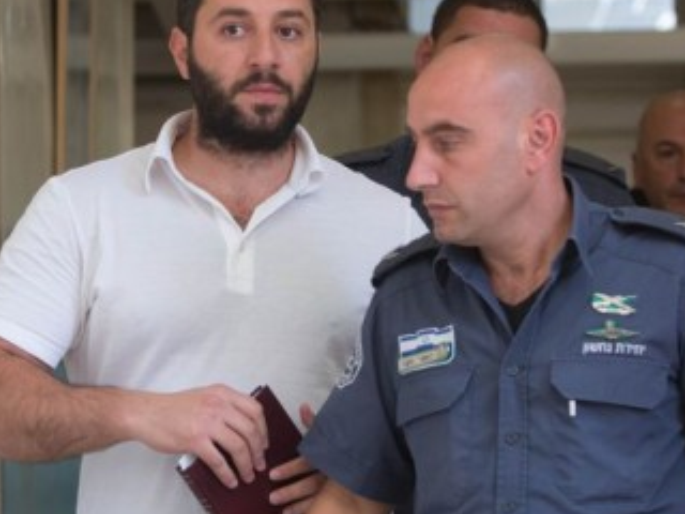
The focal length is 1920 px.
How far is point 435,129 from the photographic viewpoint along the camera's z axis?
2585mm

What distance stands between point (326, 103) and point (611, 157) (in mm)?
1689

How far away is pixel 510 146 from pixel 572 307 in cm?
23

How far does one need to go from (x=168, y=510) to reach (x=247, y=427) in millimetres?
284

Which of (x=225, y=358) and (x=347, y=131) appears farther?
(x=347, y=131)

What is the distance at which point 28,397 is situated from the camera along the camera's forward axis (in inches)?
102

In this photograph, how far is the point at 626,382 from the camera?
2.45m

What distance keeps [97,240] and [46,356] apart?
0.20 metres

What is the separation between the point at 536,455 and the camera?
8.01ft

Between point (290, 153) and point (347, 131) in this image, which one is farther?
point (347, 131)

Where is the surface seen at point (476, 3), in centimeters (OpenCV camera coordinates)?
(26, -50, 378)

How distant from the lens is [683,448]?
2.52 m

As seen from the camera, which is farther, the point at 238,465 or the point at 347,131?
the point at 347,131

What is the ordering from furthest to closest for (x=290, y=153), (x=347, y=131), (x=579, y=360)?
(x=347, y=131), (x=290, y=153), (x=579, y=360)

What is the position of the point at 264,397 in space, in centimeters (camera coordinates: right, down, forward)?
(-11, 20, 270)

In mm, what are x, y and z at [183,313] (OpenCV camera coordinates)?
(-231, 82, 2770)

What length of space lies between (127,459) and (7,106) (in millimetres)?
1796

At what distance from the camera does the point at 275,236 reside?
2.84m

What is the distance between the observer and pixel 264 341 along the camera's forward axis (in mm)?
2789

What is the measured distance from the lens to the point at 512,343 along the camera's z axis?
251cm

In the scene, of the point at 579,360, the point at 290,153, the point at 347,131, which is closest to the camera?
the point at 579,360

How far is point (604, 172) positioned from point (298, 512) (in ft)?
3.58

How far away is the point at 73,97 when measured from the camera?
5.66 meters
